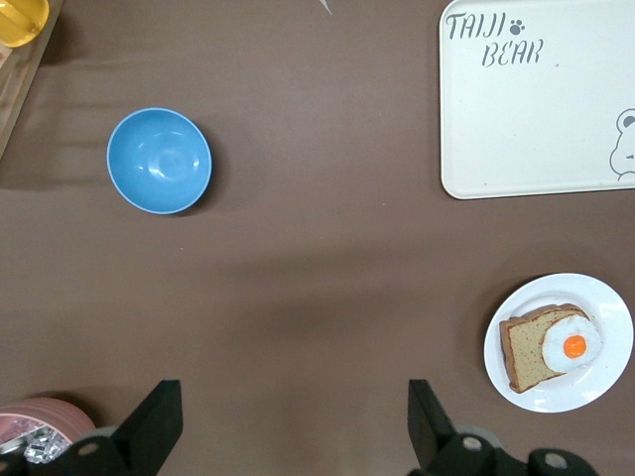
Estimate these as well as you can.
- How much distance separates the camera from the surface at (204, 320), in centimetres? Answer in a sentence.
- In this image, the depth of the surface at (204, 320) is roughly 58.1 centimetres.
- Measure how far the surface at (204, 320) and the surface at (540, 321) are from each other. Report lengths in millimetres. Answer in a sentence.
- The actual distance between the surface at (204, 320) and the surface at (540, 321) is close to 494 millimetres.
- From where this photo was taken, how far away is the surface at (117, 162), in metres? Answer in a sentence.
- The range from the camera to the surface at (117, 162) is 0.499 metres.
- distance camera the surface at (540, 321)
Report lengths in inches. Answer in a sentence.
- The depth of the surface at (540, 321) is 21.7 inches.
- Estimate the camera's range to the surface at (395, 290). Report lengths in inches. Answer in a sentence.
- The surface at (395, 290) has a depth from the camera of 22.6 inches.
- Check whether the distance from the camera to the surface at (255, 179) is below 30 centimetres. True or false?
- False.
